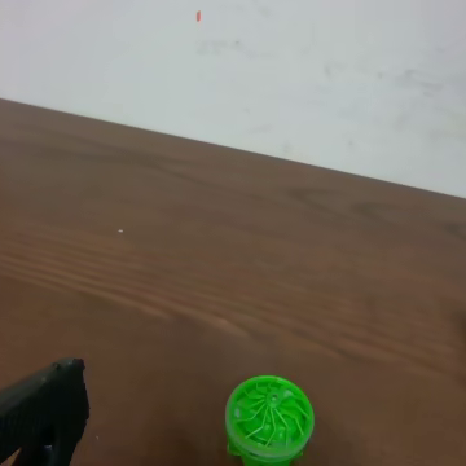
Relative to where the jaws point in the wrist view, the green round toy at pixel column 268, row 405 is 4.9 in down.
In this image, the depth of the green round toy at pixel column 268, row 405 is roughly 9.6 in.
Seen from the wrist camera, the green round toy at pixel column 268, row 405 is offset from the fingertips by 0.3 in to the left.
